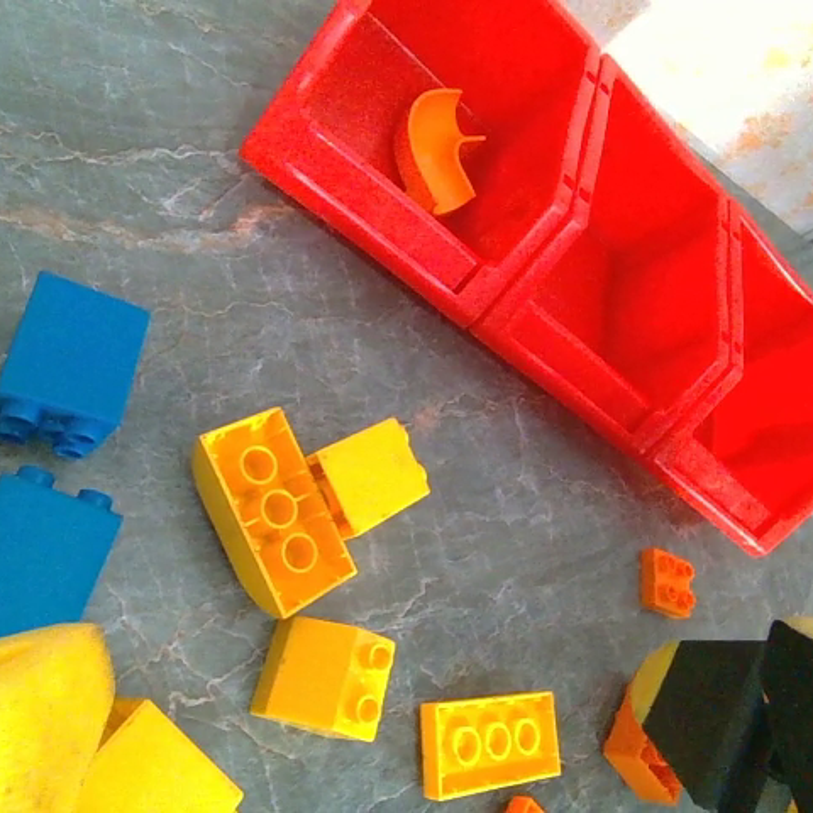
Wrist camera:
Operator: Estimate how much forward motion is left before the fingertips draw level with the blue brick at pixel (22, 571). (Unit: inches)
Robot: In the pointing direction, the distance still to close between the jaws and the blue brick at pixel (22, 571) is 2.3 inches.
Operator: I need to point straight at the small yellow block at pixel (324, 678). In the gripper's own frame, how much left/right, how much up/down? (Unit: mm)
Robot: In gripper coordinates, pointing the fingers straight at the small yellow block at pixel (324, 678) calls for a shift of 34 millimeters left and 97 millimeters down.
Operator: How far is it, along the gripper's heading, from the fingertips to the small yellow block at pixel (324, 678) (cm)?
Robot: Counting only the direction the gripper points, the small yellow block at pixel (324, 678) is ahead of the jaw tips by 8.2 centimeters.
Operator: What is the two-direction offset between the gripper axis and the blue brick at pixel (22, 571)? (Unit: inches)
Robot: The in-plane displacement from the gripper axis to the blue brick at pixel (22, 571) amounts to 4.0 inches left and 1.4 inches down.
